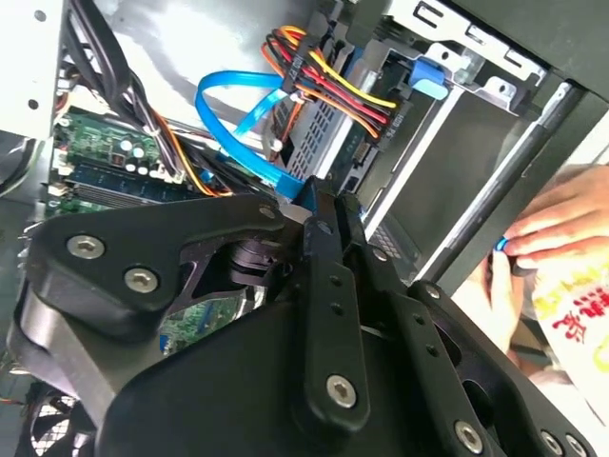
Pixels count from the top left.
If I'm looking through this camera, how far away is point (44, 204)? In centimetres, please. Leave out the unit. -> 31.1
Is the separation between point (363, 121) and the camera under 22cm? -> Yes
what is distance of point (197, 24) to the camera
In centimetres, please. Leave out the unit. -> 26.8
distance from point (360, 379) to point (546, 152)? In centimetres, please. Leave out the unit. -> 16.6
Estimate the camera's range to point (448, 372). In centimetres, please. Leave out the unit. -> 7.7
